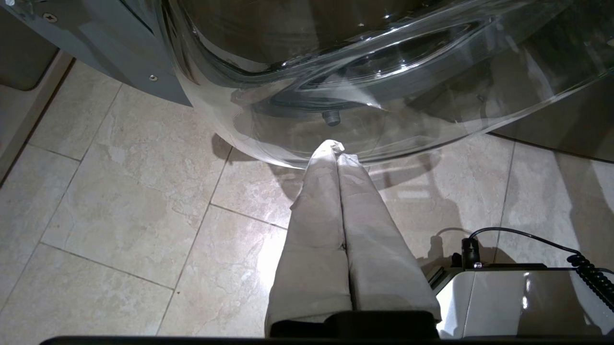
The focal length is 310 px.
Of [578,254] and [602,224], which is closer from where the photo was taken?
[578,254]

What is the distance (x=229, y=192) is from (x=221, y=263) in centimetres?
16.9

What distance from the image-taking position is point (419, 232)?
74.0cm

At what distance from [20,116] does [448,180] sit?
1079 millimetres

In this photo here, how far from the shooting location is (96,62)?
0.269 metres

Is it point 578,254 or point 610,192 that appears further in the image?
point 610,192

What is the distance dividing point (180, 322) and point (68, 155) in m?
0.519

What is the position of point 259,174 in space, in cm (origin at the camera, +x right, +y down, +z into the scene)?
(-11.5, -0.2, 78.2)

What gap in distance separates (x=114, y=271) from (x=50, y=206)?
24.1 centimetres

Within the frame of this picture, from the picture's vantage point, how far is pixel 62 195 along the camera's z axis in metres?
0.778

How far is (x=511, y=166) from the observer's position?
0.771 metres

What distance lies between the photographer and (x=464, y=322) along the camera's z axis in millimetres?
461

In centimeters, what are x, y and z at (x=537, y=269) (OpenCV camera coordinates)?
(36.5, 14.8, 48.2)

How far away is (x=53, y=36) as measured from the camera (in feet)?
0.760

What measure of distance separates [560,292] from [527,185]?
362 millimetres

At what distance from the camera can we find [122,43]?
0.250 metres

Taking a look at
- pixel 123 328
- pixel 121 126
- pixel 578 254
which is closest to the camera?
pixel 578 254

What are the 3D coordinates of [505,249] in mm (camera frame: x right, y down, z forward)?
(469, 175, 722)

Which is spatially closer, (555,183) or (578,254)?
(578,254)

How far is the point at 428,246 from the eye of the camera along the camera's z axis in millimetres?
731

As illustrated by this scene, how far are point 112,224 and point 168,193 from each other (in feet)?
0.497

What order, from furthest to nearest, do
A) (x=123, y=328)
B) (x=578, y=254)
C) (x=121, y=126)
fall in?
(x=121, y=126)
(x=123, y=328)
(x=578, y=254)

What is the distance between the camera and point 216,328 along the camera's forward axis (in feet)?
2.286
